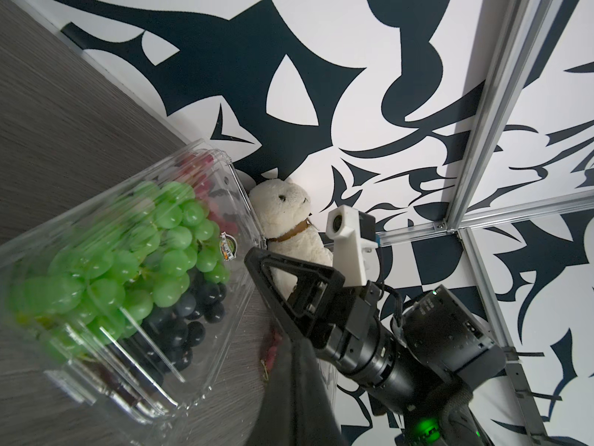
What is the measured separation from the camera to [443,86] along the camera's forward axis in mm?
347

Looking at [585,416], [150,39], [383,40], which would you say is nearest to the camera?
[150,39]

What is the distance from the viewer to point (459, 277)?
750 mm

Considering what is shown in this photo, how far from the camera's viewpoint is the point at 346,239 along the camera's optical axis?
250mm

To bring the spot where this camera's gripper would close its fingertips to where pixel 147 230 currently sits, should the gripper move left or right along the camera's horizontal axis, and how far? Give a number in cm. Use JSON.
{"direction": "left", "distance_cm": 9.1}

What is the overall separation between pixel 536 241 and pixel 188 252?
907 millimetres

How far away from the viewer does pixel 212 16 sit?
0.239 meters

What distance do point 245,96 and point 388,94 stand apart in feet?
0.654

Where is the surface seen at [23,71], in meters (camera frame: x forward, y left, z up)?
(0.179, 0.208, 0.108)

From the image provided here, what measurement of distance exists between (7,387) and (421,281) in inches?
33.34

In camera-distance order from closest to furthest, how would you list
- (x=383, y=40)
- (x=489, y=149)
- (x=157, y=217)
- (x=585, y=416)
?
(x=157, y=217) → (x=383, y=40) → (x=489, y=149) → (x=585, y=416)

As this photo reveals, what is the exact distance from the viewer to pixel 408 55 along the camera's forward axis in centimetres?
30.2

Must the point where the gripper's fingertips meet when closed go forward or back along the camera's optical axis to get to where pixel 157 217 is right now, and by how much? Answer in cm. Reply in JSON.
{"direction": "forward", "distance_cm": 7.0}

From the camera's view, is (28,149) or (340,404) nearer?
(28,149)

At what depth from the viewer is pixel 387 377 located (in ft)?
0.708

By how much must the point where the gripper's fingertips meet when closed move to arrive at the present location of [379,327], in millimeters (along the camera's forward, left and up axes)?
(122, -73, -36)

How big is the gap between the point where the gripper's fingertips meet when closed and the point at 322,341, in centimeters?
8.8

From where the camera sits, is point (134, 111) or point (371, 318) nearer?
point (371, 318)

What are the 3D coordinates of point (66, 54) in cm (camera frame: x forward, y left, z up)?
(21.0, 20.5, 14.0)

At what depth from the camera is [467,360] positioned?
0.666ft

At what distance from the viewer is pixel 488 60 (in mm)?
317

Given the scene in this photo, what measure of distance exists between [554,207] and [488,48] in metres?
0.643

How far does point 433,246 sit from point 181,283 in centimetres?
80.7

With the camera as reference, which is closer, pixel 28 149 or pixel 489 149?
pixel 28 149

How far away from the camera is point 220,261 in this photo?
23.5 cm

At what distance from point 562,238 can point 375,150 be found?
2.072 ft

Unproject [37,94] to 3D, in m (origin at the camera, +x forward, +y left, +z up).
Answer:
(0.185, 0.203, 0.093)
